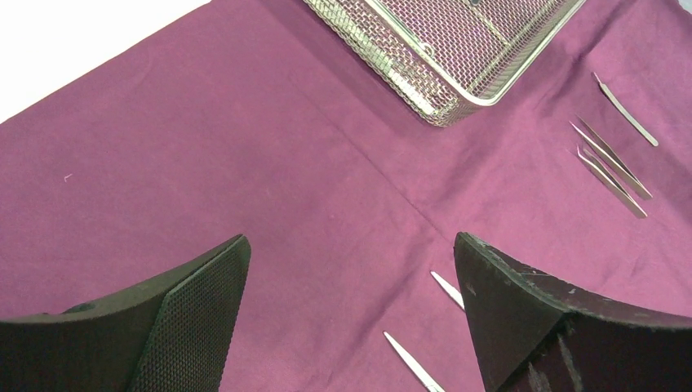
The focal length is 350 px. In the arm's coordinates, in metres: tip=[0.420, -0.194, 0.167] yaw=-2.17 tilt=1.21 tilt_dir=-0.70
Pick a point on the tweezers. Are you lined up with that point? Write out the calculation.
Tweezers: at (596, 143)
Where the gripper would land if it went straight down: (307, 276)
Offset right in the picture ≈ 0.340 m
Offset up in the picture ≈ 0.163 m
Picture right, in the arm's axes = (cos(yaw), sin(yaw)) = (cos(-2.17), sin(-2.17)) = (-0.564, -0.826)
Picture up, in the arm's axes = (-sin(yaw), cos(yaw)) = (0.826, -0.564)
Move = offset right × picture right + offset up × picture up = 0.340 × (-0.564, -0.826) + 0.163 × (0.826, -0.564) = (-0.057, -0.373) m
Target = tip + move = (0.420, -0.194) + (-0.057, -0.373) = (0.363, -0.567) m
Length of the move = √((-0.057)² + (-0.373)²) = 0.377 m
Lined up (within 0.02 m)? 0.377 ≥ 0.02, so no
